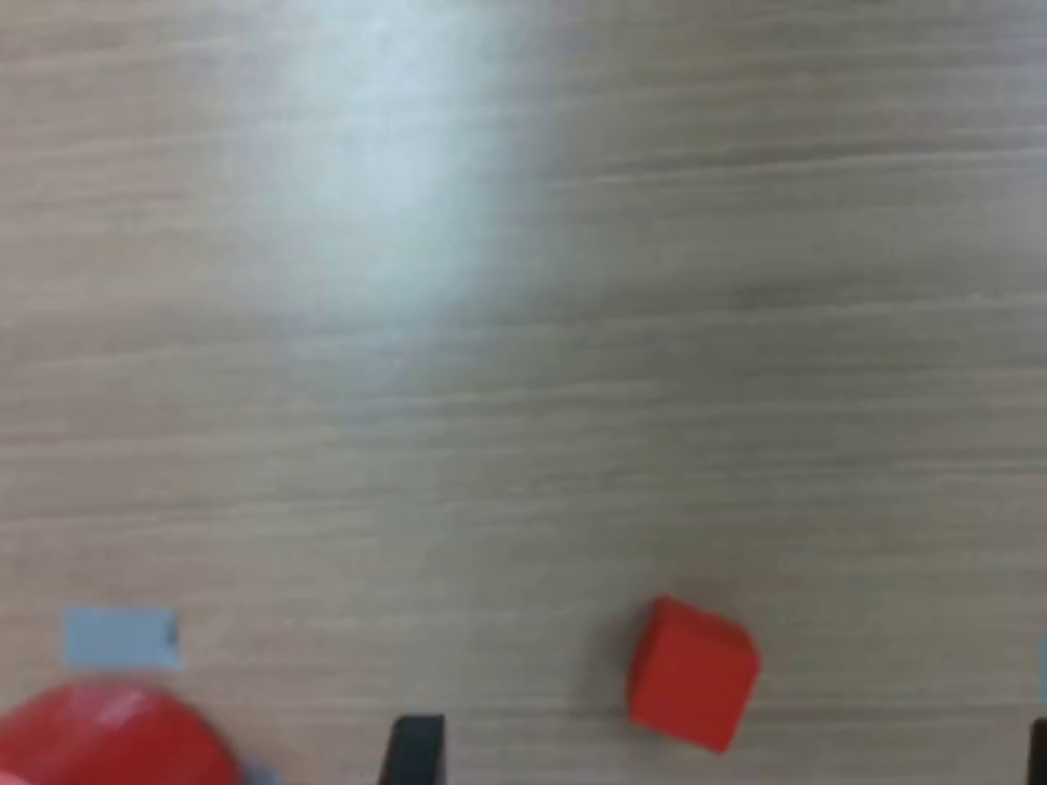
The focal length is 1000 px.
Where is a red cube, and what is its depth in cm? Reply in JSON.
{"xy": [696, 666], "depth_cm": 24.1}
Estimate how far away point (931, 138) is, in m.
0.253
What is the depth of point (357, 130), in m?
0.267
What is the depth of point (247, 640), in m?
0.281
